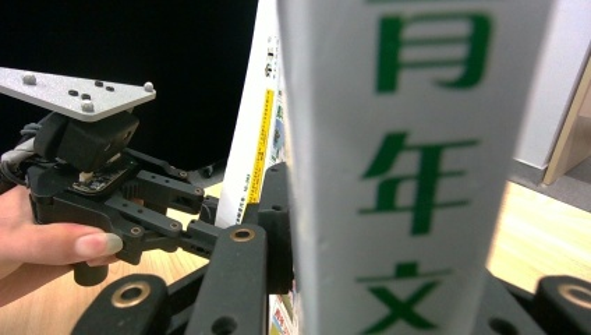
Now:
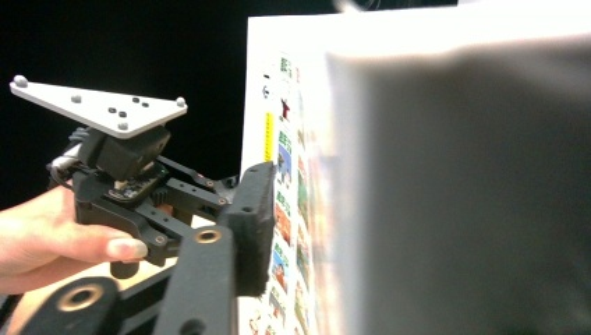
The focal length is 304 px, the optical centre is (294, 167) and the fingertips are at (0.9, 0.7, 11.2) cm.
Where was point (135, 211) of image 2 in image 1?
[105, 204]
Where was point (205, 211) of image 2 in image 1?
[180, 202]
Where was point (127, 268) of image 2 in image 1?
[96, 271]
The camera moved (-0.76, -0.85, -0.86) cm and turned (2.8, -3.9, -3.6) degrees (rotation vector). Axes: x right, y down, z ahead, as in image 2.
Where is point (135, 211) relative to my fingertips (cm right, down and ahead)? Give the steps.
Match in image 1: (105, 204)
Lens distortion: small
Corrected for the turn = (105, 204) rotated by (-2.8, 3.9, 3.6) degrees = (129, 206)
Shift in x = 129 - 135 = -6 px, too small to triangulate
Depth by eye ≈ 20.0 cm
Right of the camera = (x - centre x) · depth / focal length = (135 - 294) · 20.0 / 304 = -10.5 cm
Down from the camera = (y - centre y) · depth / focal length = (211 - 167) · 20.0 / 304 = 2.9 cm
From the fingertips = (right, down, depth) - fingertips = (-10.5, 2.9, 20.0) - (0.9, 0.7, 11.2) = (-11.4, 2.2, 8.8) cm
Would the fingertips close on that exact spot? no
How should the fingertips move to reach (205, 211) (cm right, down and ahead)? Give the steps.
Match in image 1: (180, 202)
Lens distortion: small
Corrected for the turn = (180, 202) rotated by (-2.8, 3.9, 3.6) degrees = (200, 210)
Shift in x = 200 - 205 = -5 px, too small to triangulate
Depth by eye ≈ 24.0 cm
Right of the camera = (x - centre x) · depth / focal length = (205 - 294) · 24.0 / 304 = -7.0 cm
Down from the camera = (y - centre y) · depth / focal length = (211 - 167) · 24.0 / 304 = 3.5 cm
From the fingertips = (right, down, depth) - fingertips = (-7.0, 3.5, 24.0) - (0.9, 0.7, 11.2) = (-7.9, 2.8, 12.8) cm
Would the fingertips close on that exact spot? no
